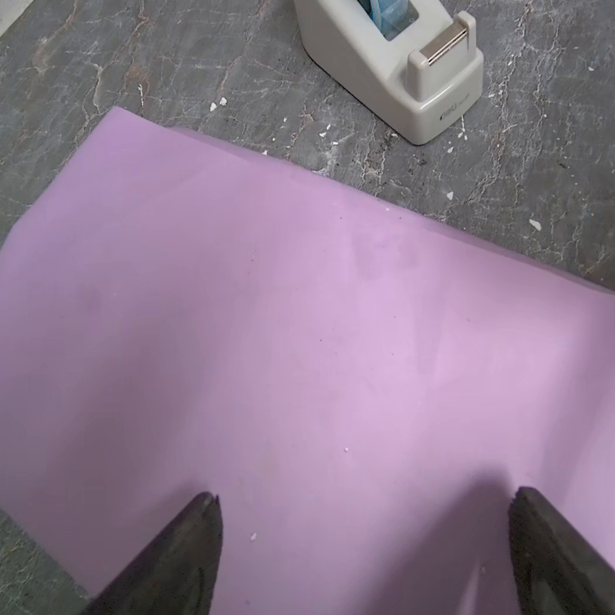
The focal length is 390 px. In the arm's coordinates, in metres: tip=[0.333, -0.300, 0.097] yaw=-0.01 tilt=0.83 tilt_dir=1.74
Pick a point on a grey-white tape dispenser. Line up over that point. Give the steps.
Grey-white tape dispenser: pixel (388, 64)
Going straight down, the gripper lands at: (367, 519)
Gap right in the picture ~ 0.005 m
Gap up in the picture ~ 0.189 m
Picture right, in the arm's axes = (cos(yaw), sin(yaw)) = (cos(-0.01), sin(-0.01)) = (1.000, -0.010)
Picture up, in the arm's axes = (-sin(yaw), cos(yaw)) = (0.010, 1.000)
Move = gap right * picture right + gap up * picture up = 0.005 * (1.000, -0.010) + 0.189 * (0.010, 1.000) = (0.007, 0.189) m
Goal = tip + move = (0.333, -0.300) + (0.007, 0.189) = (0.340, -0.111) m
Distance to move = sqrt(0.007**2 + 0.189**2) = 0.189 m
Lined up already (within 0.02 m)? 0.189 >= 0.02, so no
